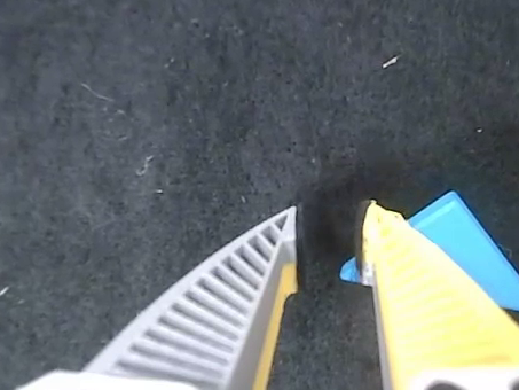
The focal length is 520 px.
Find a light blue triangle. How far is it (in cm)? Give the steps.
Pixel: (468, 248)
Edges: (430, 204), (511, 309)
Apparent span = √((511 − 430)² + (309 − 204)²) = 133 px
Actual span ≈ 3.2 cm
Depth = focal length × actual span / apparent span = 520 × 3.2 / 133 = 12.5 cm
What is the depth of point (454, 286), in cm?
9.7
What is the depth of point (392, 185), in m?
0.129
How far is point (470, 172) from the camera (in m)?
0.128
